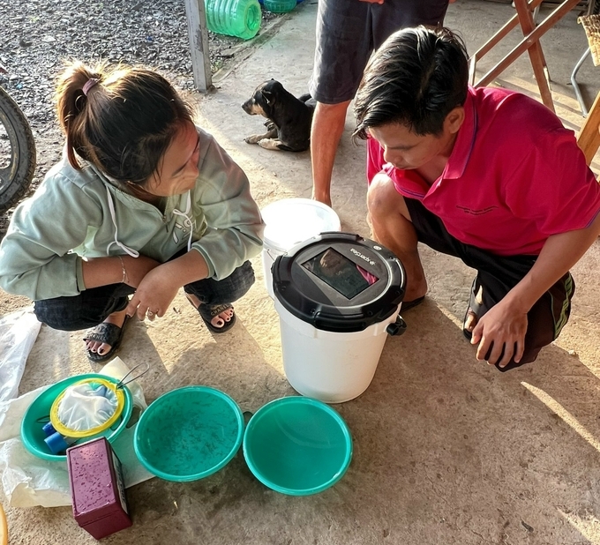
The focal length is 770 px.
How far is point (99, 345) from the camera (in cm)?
240.2
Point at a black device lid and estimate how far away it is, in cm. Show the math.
Pixel: (339, 281)
Edge pixels: (273, 278), (404, 285)
Span in the image = √((404 - 273)² + (285 - 278)²) = 131 px
True span ≈ 34.0 cm
Depth = focal length · true span / span in the image = 770 · 34.0 / 131 = 199.8 cm
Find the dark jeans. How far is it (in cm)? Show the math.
Pixel: (119, 300)
Edge pixels: (36, 314), (253, 280)
Span in the image = √((253 - 36)² + (314 - 280)²) = 220 px
True span ≈ 64.9 cm
Depth = focal length · true span / span in the image = 770 · 64.9 / 220 = 227.2 cm
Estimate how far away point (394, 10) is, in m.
2.504
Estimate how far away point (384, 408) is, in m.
2.293
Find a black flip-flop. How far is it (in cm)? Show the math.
Pixel: (107, 339)
Edge pixels: (90, 361), (125, 315)
Span in the image = √((125 - 90)² + (361 - 315)²) = 58 px
True span ≈ 18.3 cm
Depth = focal length · true span / span in the image = 770 · 18.3 / 58 = 242.9 cm
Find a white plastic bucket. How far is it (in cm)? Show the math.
Pixel: (330, 357)
Edge pixels: (281, 351), (378, 362)
Span in the image = √((378 - 281)² + (362 - 351)²) = 98 px
True span ≈ 26.9 cm
Depth = focal length · true span / span in the image = 770 · 26.9 / 98 = 211.4 cm
